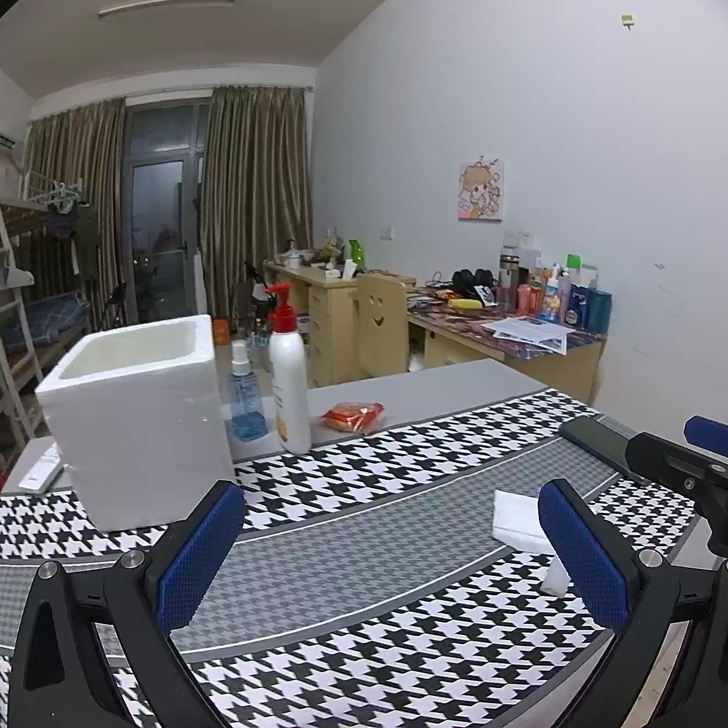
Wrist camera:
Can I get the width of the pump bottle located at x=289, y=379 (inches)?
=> 1.6
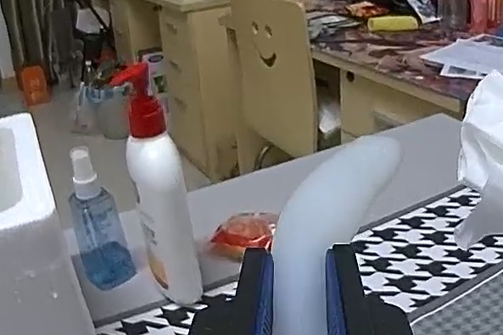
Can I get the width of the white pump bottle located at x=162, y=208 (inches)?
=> 1.5
